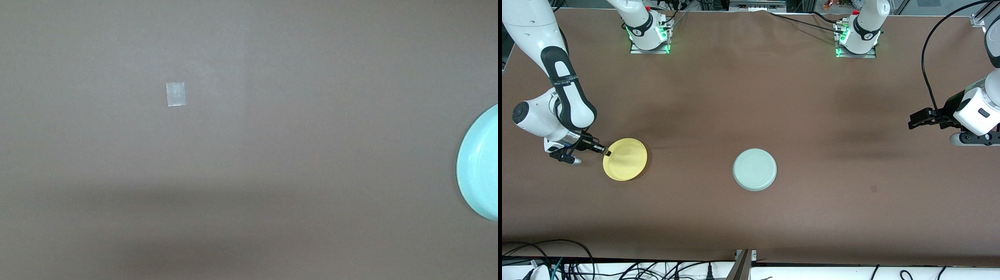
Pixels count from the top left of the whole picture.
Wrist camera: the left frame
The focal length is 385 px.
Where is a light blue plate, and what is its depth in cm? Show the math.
Location: (491, 160)
Opposite edges: (485, 111), (485, 218)
Size in pixels = 218 − 111 = 107 px
Physical size ≈ 15.3 cm
Distance from the camera = focal length × physical size ÷ size in pixels = 385 × 15.3 ÷ 107 = 55.1 cm
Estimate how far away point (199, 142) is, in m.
0.52
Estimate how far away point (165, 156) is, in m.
0.52
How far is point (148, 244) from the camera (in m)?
0.54
